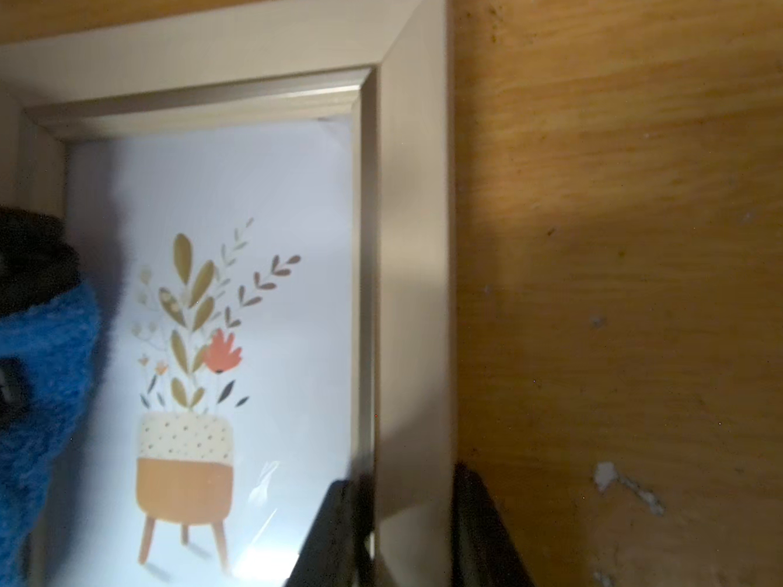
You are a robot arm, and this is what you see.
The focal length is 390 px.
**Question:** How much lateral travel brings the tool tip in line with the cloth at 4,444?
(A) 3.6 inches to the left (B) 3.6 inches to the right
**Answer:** A

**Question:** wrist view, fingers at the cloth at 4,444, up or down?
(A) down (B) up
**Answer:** B

